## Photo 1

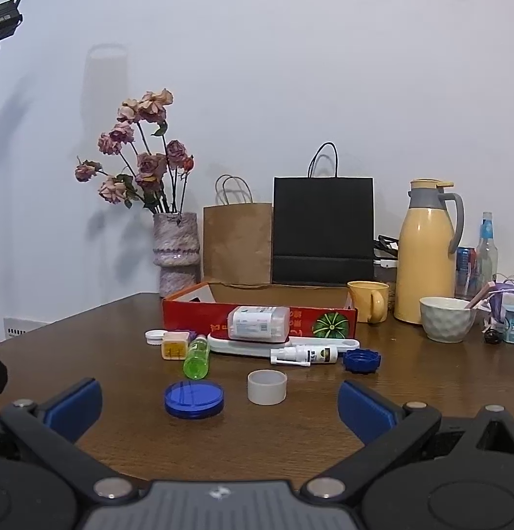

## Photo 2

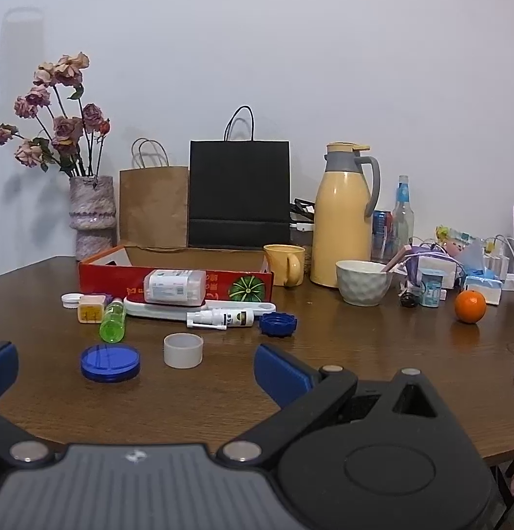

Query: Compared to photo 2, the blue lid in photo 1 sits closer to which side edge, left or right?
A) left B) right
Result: B) right
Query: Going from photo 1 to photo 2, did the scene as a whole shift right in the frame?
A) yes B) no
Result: B) no
